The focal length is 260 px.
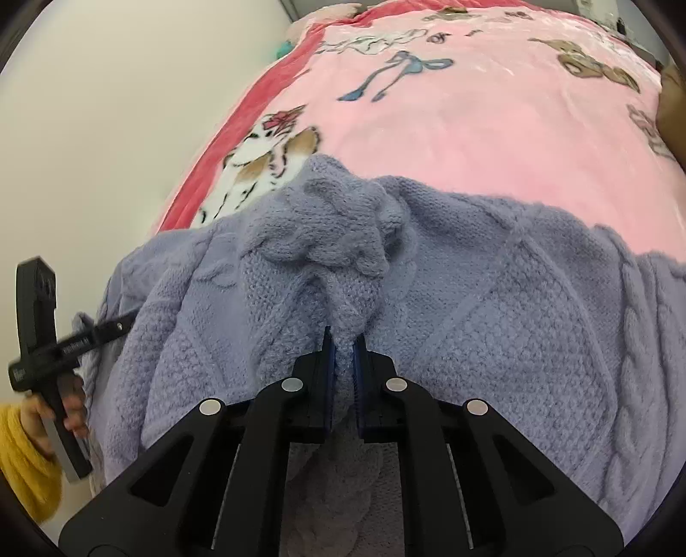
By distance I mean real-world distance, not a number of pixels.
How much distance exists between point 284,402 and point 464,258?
0.354 feet

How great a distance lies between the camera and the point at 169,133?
0.571 m

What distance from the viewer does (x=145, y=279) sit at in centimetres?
20.1

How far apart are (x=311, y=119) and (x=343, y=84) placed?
0.107m

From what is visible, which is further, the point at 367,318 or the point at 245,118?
the point at 245,118

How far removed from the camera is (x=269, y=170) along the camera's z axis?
0.269 m

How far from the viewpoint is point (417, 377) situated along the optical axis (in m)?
0.109

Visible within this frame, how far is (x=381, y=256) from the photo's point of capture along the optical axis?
110 millimetres

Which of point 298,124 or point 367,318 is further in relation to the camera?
point 298,124

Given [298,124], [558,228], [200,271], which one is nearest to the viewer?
[558,228]

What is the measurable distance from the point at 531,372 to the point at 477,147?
171 millimetres

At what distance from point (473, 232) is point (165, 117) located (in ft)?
2.761

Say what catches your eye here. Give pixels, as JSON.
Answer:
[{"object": "white wall", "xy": [107, 107]}]

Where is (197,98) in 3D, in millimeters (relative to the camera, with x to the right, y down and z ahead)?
(-471, -573, 626)

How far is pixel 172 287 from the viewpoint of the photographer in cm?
14.9

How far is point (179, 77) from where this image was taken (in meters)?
0.542

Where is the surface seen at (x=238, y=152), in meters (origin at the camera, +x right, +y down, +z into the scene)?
(-0.149, -0.175, 0.332)

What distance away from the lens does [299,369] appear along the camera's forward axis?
0.090 metres
